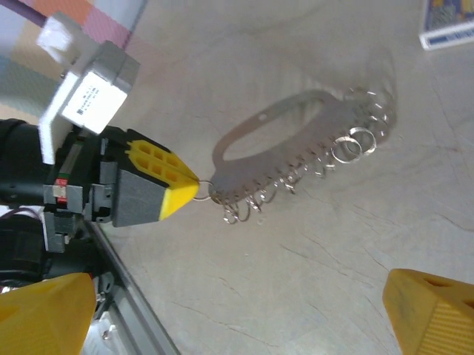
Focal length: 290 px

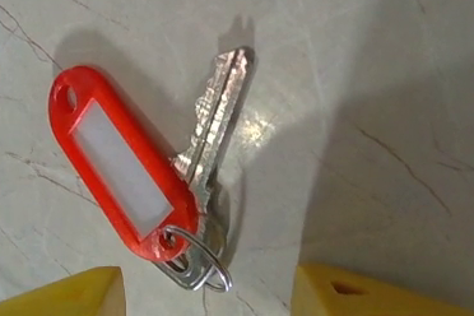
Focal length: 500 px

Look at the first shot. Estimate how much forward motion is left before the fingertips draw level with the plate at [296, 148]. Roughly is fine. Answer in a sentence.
Along the gripper's pointing direction, the plate at [296, 148] lies ahead of the fingertips by 190 millimetres.

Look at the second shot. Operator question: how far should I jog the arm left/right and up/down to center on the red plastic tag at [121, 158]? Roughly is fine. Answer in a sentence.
Aligning the claw with the red plastic tag at [121, 158] in the gripper's frame takes 19 millimetres left and 12 millimetres up.

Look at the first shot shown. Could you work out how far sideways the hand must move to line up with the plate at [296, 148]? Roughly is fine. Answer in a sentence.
Relative to the jaws, the side-to-side position of the plate at [296, 148] is 57 millimetres right.

